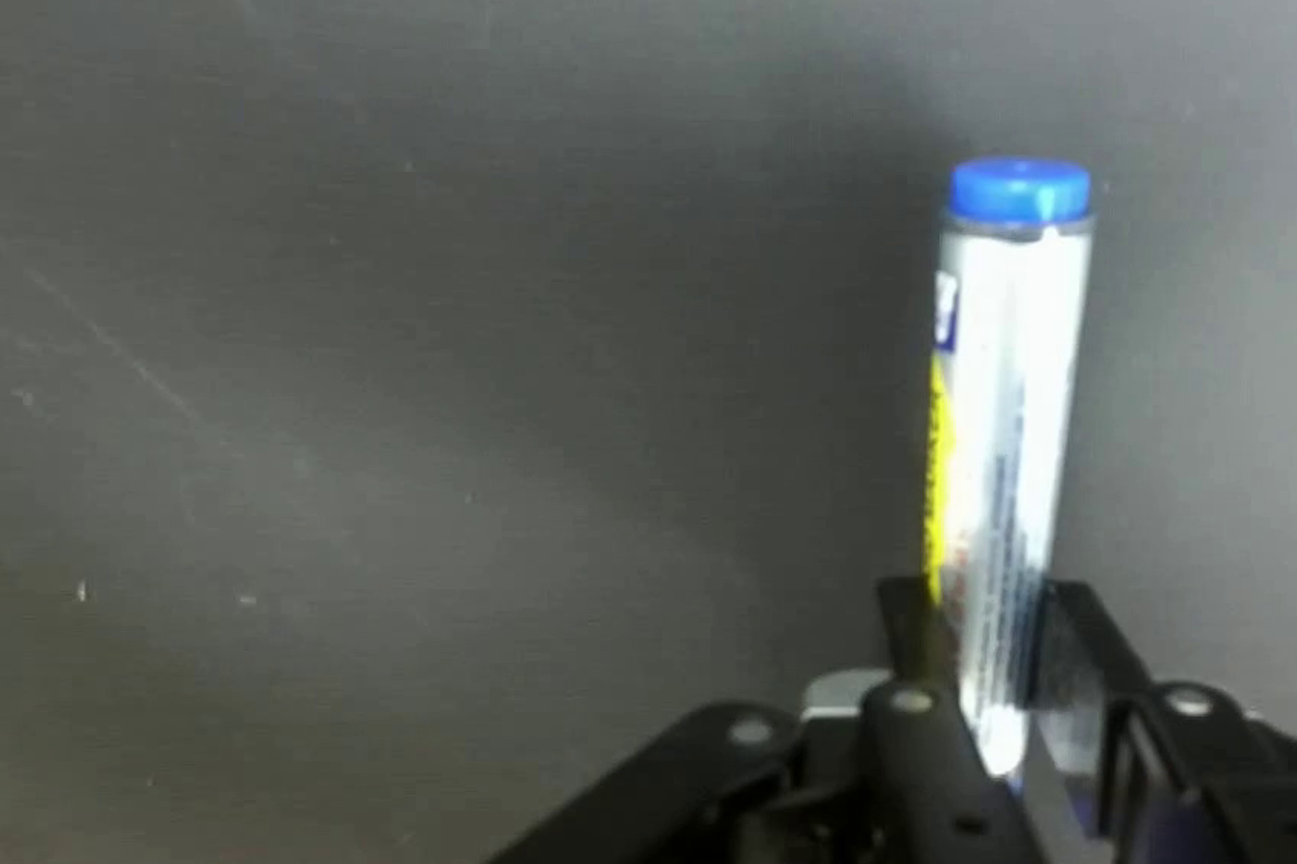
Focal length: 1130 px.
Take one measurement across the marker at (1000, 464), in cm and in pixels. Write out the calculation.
True span: about 1.8 cm
Edge pixels: (929, 455), (1060, 472)
Span in pixels = sqrt((1060 - 929)^2 + (472 - 455)^2) = 132 px
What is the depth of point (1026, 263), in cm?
13.5
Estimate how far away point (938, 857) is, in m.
0.09
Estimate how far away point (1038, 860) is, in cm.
9.4
